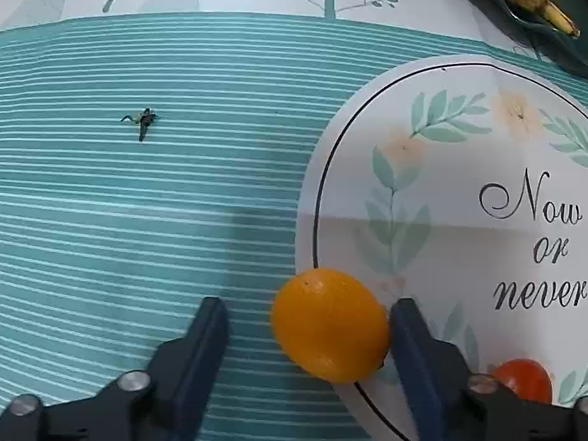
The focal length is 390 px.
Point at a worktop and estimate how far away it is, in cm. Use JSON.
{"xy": [51, 223], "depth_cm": 13.2}
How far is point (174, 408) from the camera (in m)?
0.07
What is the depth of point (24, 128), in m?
0.15
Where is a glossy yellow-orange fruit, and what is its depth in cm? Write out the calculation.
Pixel: (329, 324)
Edges: (292, 361), (369, 291)
Apparent size = √((369 - 292)² + (361 - 291)²) = 104 px
Physical size ≈ 2.9 cm
Distance from the camera = focal length × physical size / apparent size = 390 × 2.9 / 104 = 10.9 cm
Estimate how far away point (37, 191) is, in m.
0.14
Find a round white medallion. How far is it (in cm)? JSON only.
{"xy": [488, 223], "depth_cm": 14.4}
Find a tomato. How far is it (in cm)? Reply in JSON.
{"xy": [524, 379], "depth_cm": 10.2}
